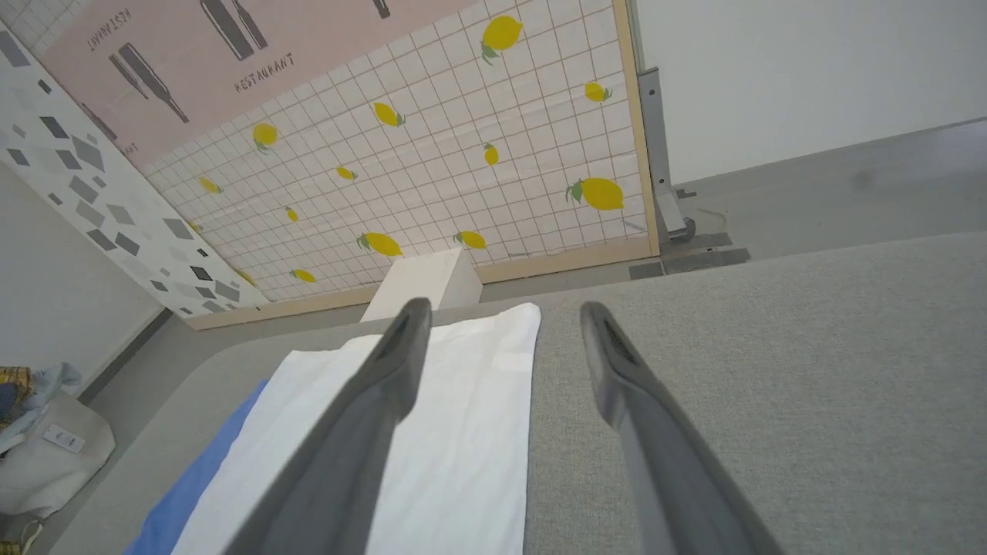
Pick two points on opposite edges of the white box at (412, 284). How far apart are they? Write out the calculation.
Physical size ≈ 26.8 cm
Opposite edges: (377, 290), (476, 274)
Apparent size = √((476 − 377)² + (290 − 274)²) = 100 px
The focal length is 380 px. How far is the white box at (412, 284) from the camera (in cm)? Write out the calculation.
Depth = focal length × physical size ÷ apparent size = 380 × 26.8 ÷ 100 = 101.8 cm
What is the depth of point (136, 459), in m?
0.477
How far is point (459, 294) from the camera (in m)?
0.969
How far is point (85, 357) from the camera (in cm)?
160.2
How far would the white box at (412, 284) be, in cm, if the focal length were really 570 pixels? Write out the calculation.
Depth = focal length × physical size ÷ apparent size = 570 × 26.8 ÷ 100 = 152.8 cm
